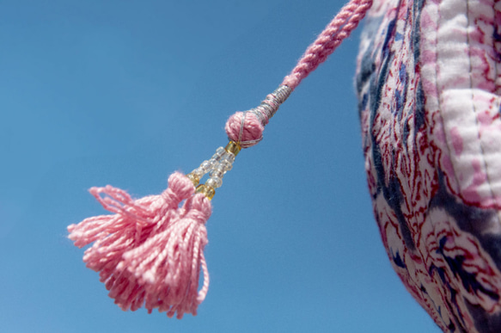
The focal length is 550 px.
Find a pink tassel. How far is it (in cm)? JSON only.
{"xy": [126, 233], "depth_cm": 14.8}
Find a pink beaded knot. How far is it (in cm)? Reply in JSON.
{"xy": [244, 129], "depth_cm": 16.9}
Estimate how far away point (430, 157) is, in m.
0.125
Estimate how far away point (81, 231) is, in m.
0.145
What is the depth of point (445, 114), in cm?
12.2
